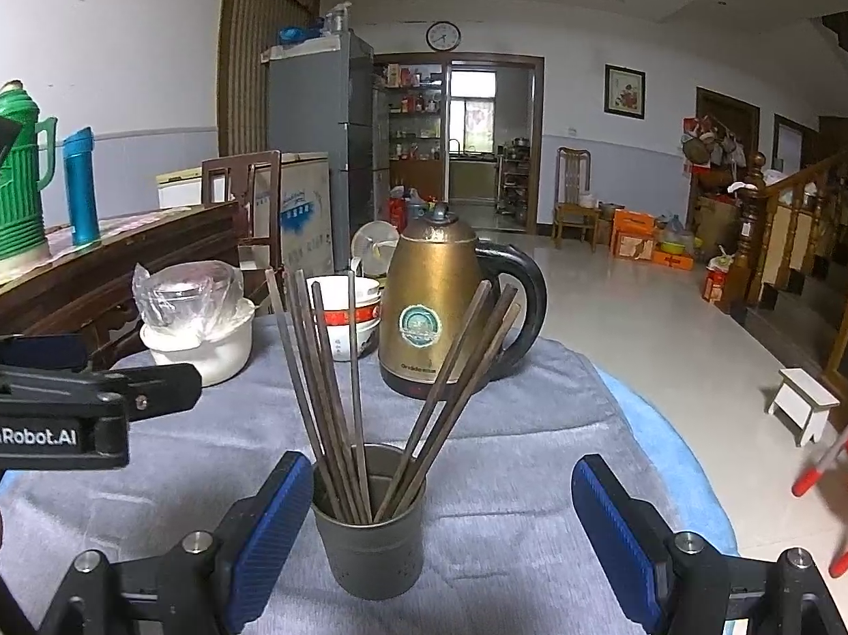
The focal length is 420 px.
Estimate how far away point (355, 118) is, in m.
2.694
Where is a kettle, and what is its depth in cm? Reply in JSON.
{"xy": [441, 261], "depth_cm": 47.6}
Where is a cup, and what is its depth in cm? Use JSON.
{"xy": [376, 562], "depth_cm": 25.1}
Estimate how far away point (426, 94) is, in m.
4.102
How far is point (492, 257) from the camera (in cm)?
48.7
